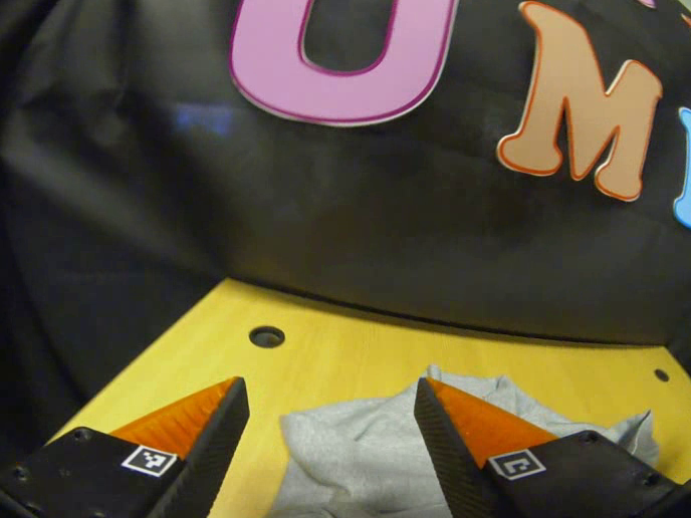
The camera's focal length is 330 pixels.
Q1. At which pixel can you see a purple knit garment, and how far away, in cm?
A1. not in view

Q2. Point to the light grey garment.
A2. column 358, row 476

